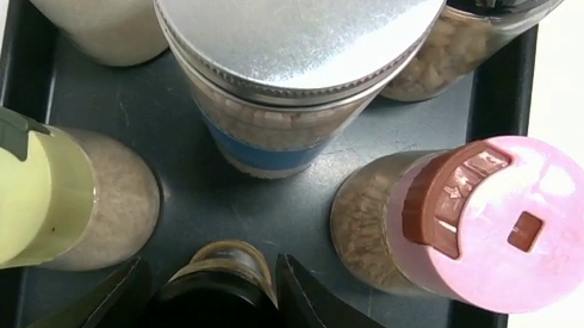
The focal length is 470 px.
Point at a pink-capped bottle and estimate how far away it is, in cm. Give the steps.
Location: (490, 223)
Edges: (466, 146), (466, 302)
Apparent size = 302 - 146 = 156 px
Actual size: about 4.1 cm
Distance = focal length * actual size / apparent size = 470 * 4.1 / 156 = 12.4 cm
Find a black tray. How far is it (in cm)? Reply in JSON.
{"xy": [143, 106], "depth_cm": 23.7}
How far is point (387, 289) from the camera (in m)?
0.20
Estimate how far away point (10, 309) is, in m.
0.23
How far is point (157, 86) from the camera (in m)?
0.24
